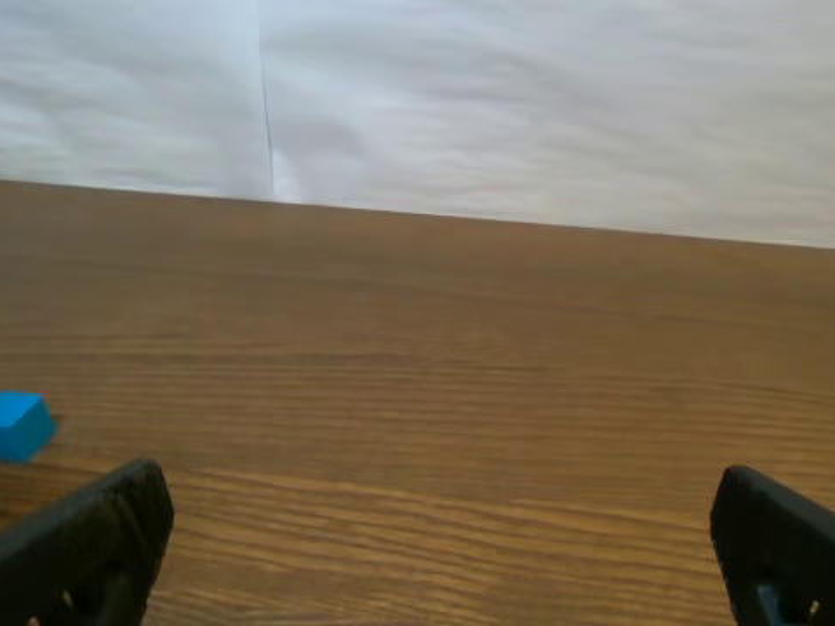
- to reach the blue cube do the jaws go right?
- no
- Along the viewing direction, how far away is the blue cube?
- I'd say 305 millimetres.
